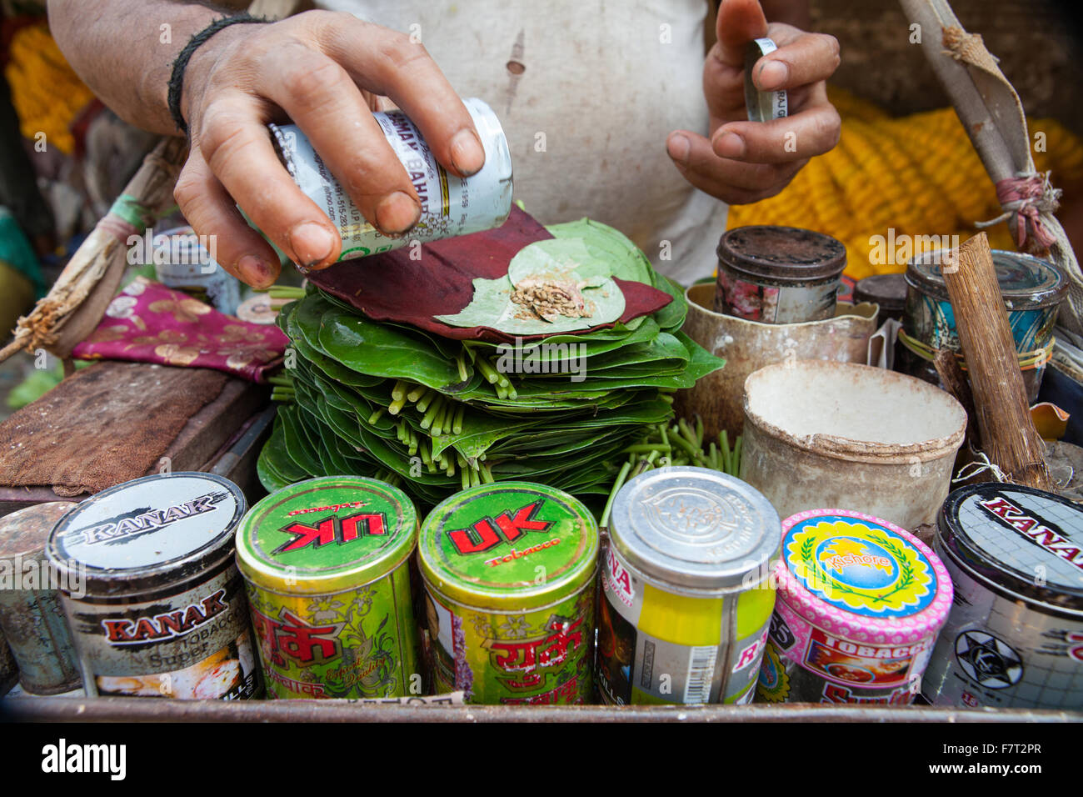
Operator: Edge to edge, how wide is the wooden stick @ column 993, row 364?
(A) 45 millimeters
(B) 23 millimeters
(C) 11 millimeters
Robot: B
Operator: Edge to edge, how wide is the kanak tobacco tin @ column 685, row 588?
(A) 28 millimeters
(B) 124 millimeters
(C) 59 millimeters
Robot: C
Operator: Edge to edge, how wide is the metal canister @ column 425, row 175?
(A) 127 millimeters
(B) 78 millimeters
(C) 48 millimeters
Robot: C
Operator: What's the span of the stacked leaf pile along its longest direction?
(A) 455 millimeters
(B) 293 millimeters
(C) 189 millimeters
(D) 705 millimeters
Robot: C
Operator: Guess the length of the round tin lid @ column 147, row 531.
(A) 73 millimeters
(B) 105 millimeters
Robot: A
